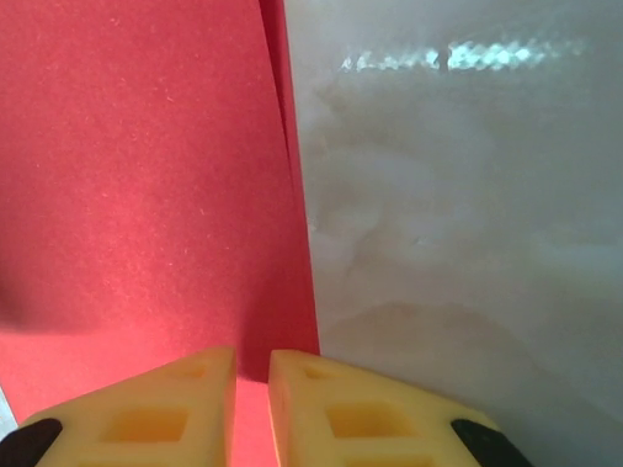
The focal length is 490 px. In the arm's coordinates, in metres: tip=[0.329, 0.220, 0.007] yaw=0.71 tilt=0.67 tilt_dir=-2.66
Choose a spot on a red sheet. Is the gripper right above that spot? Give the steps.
Red sheet: pixel (63, 37)
Where the gripper would land: (259, 368)
Offset right in the picture ~ -0.034 m
Offset up in the picture ~ 0.061 m
Picture right, in the arm's axes = (cos(yaw), sin(yaw)) = (cos(0.71), sin(0.71)) = (0.758, 0.652)
Picture up, in the arm's axes = (-sin(yaw), cos(yaw)) = (-0.652, 0.758)
Move = offset right * picture right + offset up * picture up = -0.034 * (0.758, 0.652) + 0.061 * (-0.652, 0.758) = (-0.066, 0.024) m
Target = tip + move = (0.329, 0.220) + (-0.066, 0.024) = (0.263, 0.244) m
Length of the move = sqrt((-0.066)**2 + 0.024**2) = 0.070 m
Lined up (within 0.02 m)? 0.070 >= 0.02, so no
